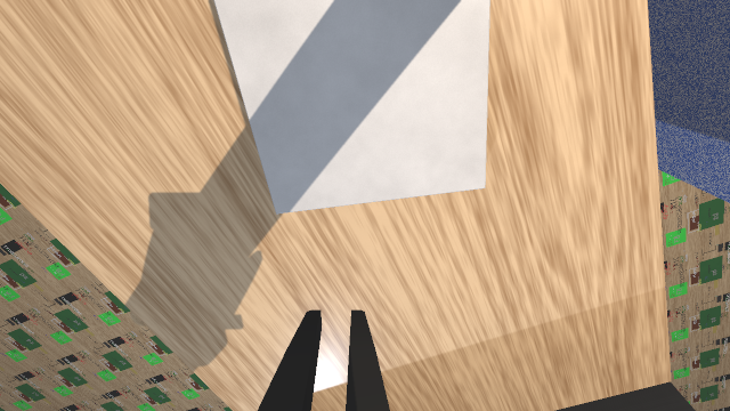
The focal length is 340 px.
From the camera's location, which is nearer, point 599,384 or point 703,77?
point 599,384

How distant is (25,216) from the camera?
4.348ft

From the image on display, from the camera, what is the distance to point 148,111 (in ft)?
0.906

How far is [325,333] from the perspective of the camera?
391mm

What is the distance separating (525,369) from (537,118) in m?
0.311

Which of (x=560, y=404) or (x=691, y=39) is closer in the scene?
(x=560, y=404)

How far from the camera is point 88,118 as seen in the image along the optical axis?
27.9 centimetres

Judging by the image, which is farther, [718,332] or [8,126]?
[718,332]

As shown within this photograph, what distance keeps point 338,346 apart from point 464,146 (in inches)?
10.74

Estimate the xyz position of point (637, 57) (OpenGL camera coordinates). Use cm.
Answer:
(20.6, 11.2, -25.8)

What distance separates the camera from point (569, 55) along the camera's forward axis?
0.844ft

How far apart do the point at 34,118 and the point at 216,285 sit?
20.9 cm

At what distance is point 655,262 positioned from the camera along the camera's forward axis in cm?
34.5

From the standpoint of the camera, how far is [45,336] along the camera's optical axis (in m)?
1.623

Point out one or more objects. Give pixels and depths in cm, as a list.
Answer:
- box (363, 96): 25.2 cm

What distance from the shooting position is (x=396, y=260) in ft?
1.129

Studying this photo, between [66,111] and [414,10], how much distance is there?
0.934ft

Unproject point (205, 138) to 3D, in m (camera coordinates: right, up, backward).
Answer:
(-0.134, 0.056, -0.287)
